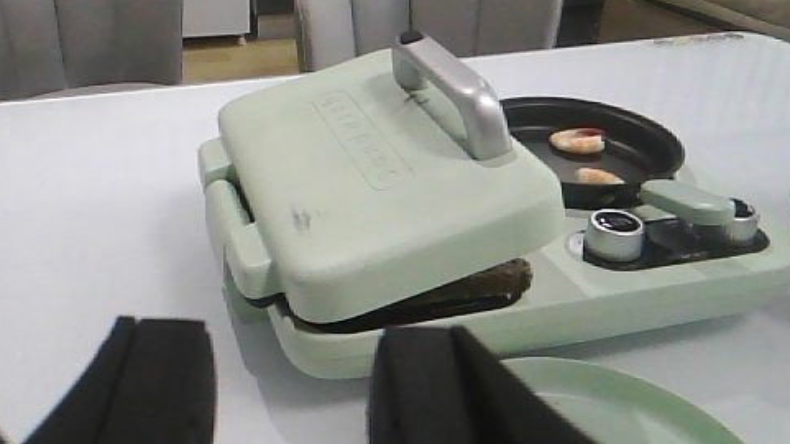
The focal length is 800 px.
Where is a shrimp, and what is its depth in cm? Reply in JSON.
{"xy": [582, 138], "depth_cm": 65.5}
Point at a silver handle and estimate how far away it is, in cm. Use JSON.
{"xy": [417, 56], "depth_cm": 52.7}
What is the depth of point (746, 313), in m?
0.555
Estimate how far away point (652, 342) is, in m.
0.525
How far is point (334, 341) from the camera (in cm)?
43.8
